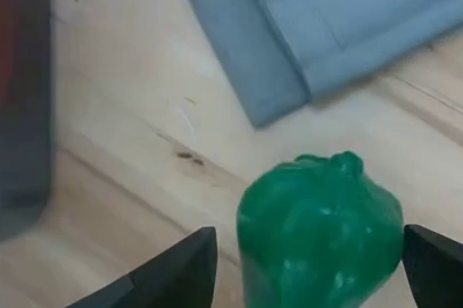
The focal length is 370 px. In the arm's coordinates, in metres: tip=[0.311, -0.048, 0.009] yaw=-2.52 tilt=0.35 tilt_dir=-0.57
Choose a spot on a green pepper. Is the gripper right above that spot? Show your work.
Green pepper: at (319, 264)
Spot straight below the gripper: (311, 237)
Offset right in the picture: about 0.002 m
Offset up in the picture: about -0.002 m
Picture right, in the arm's axes = (cos(yaw), sin(yaw)) = (cos(-2.52), sin(-2.52)) = (-0.813, -0.582)
Picture up, in the arm's axes = (-sin(yaw), cos(yaw)) = (0.582, -0.813)
Move = offset right * picture right + offset up * picture up = 0.002 * (-0.813, -0.582) + (-0.002) * (0.582, -0.813) = (-0.003, 0.000) m
Goal = tip + move = (0.311, -0.048) + (-0.003, 0.000) = (0.308, -0.048) m
Distance to move = sqrt((-0.003)^2 + 0.000^2) = 0.003 m
Lined up (within 0.02 m)? 0.003 < 0.02, so yes
